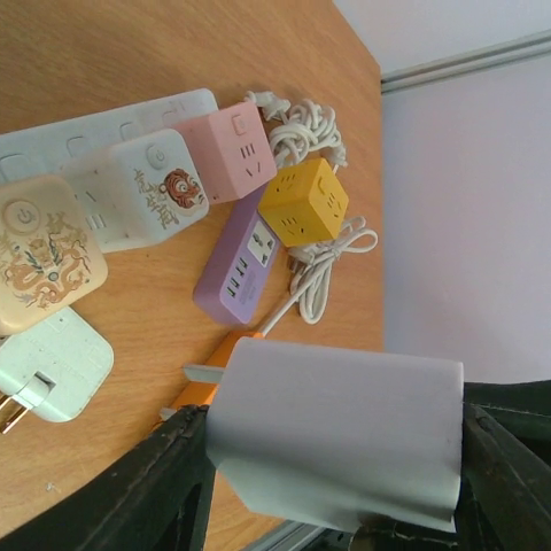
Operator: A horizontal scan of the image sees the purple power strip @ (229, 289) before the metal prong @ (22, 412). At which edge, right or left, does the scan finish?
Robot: left
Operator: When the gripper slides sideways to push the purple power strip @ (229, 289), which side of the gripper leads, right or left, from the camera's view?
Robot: left
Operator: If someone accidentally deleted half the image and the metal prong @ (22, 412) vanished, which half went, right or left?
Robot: left
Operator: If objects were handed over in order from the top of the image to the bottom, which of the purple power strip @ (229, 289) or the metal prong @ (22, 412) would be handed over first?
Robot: the purple power strip
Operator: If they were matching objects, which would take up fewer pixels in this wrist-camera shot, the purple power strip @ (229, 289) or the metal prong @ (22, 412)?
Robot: the purple power strip
